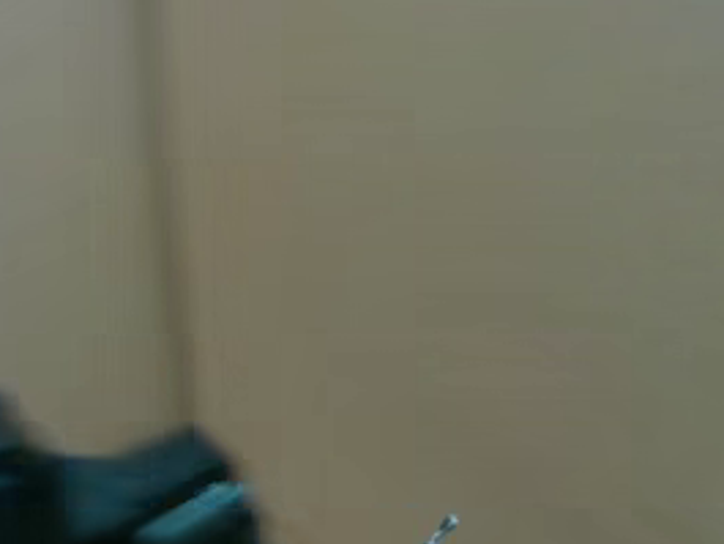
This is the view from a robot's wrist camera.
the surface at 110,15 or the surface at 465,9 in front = the surface at 465,9
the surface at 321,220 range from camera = 77.3 centimetres
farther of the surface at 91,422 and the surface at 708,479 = the surface at 91,422
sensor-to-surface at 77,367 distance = 104.6 centimetres
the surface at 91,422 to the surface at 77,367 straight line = 7.2 centimetres
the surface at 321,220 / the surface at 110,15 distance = 38.8 centimetres
